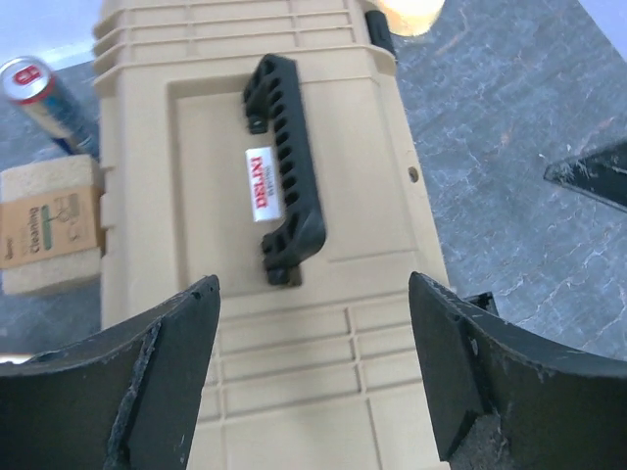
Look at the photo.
little cardboard box position in the image:
(x=51, y=239)
measured distance the spot at (x=350, y=138) to the spot at (x=503, y=224):
0.324 m
more remote of the spot at (x=71, y=334) and the spot at (x=248, y=195):
the spot at (x=71, y=334)
can position in the image:
(x=44, y=104)
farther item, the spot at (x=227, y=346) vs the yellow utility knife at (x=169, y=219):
not in frame
distance camera to the black handle at (x=283, y=180):
0.229 m
